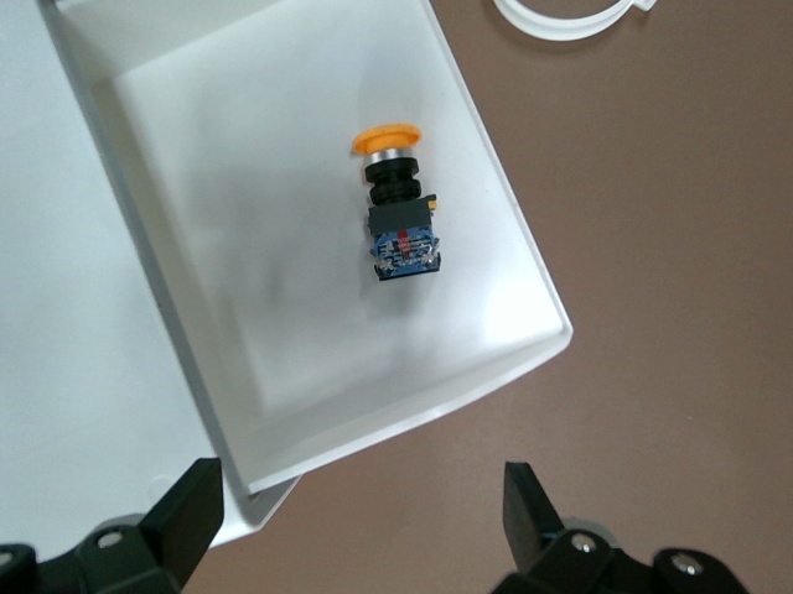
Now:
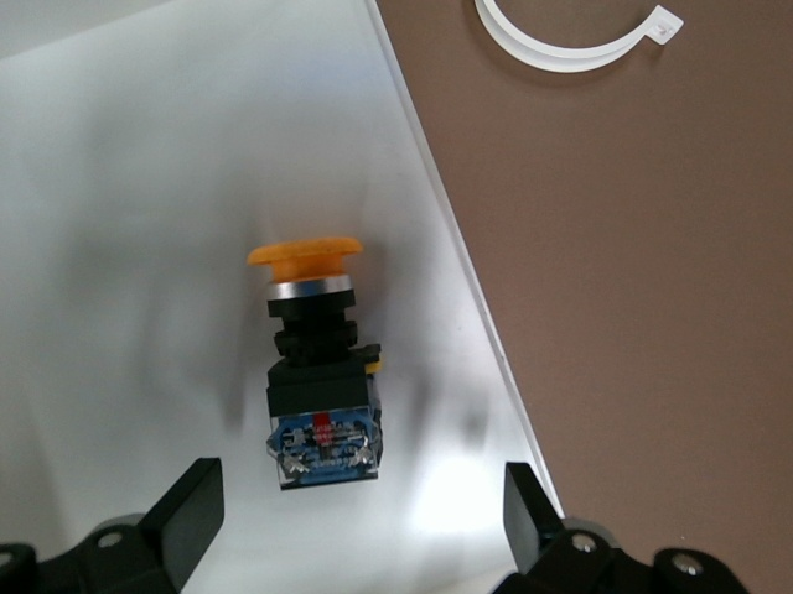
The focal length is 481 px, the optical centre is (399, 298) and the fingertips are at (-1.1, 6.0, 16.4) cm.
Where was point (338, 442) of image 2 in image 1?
[414, 248]
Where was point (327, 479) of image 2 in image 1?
[408, 272]
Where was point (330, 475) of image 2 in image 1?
[409, 270]
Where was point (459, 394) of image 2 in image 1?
[488, 234]
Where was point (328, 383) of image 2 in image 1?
[406, 211]
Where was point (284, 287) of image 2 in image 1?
[375, 156]
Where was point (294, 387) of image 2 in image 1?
[384, 216]
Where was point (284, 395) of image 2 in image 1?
[378, 221]
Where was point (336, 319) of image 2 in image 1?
[408, 175]
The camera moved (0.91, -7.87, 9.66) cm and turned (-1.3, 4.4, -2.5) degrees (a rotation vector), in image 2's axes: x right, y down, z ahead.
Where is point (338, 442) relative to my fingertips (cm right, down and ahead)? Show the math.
Same point in image 1: (414, 248)
Lens distortion: small
With the camera's turn undone = (414, 248) rotated by (1.3, -4.4, 2.5) degrees = (379, 237)
Disparity in y = 237 − 442 = -205 px
Pixels from centre = 237 − 298 = -61 px
Depth = (focal length × move down − pixels from centre × move ahead) ÷ disparity = (481 × (-7.87) − (-61) × 9.66) ÷ (-205) = (-3785.47 − (-589.26)) ÷ (-205) = -3196.21 ÷ (-205) = 15.6 cm
Right of the camera = (x − centre x) × depth ÷ focal length = (338 − 399) × 15.6 ÷ 481 = -2.0 cm
Down from the camera = (y − centre y) × depth ÷ focal length = (442 − 298) × 15.6 ÷ 481 = 4.7 cm
Offset = (right, down, depth) − fingertips = (-2.0, 4.7, 15.6) − (-1.1, 6.0, 16.4) = (-0.9, -1.3, -0.8) cm
Is that point where the fingertips would close? maybe
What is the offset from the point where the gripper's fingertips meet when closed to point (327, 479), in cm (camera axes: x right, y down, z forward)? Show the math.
Same point in image 1: (408, 272)
Lens distortion: small
With the camera's turn undone = (408, 272) rotated by (1.3, -4.4, 2.5) degrees = (372, 261)
Disparity in y = 261 − 479 = -218 px
Pixels from centre = 261 − 298 = -37 px
Depth = (focal length × move down − pixels from centre × move ahead) ÷ disparity = (481 × (-7.87) − (-37) × 9.66) ÷ (-218) = (-3785.47 − (-357.42)) ÷ (-218) = -3428.05 ÷ (-218) = 15.7 cm
Right of the camera = (x − centre x) × depth ÷ focal length = (327 − 399) × 15.7 ÷ 481 = -2.4 cm
Down from the camera = (y − centre y) × depth ÷ focal length = (479 − 298) × 15.7 ÷ 481 = 5.9 cm
Offset = (right, down, depth) − fingertips = (-2.4, 5.9, 15.7) − (-1.1, 6.0, 16.4) = (-1.3, -0.1, -0.7) cm
Is that point where the fingertips would close? yes
